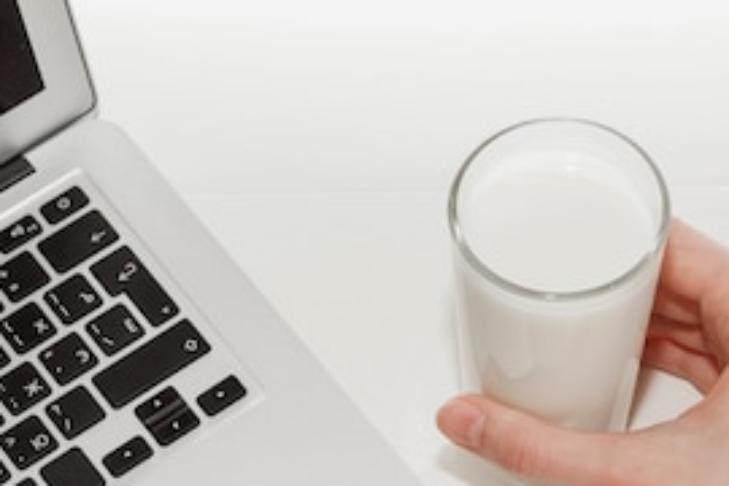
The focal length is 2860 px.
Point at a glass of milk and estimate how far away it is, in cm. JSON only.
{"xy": [557, 268], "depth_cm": 87.4}
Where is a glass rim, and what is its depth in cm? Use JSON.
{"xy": [533, 290], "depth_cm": 86.5}
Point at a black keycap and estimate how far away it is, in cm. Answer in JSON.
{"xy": [152, 365], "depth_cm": 94.7}
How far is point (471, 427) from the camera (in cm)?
92.0
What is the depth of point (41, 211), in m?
0.974
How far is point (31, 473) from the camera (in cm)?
93.7
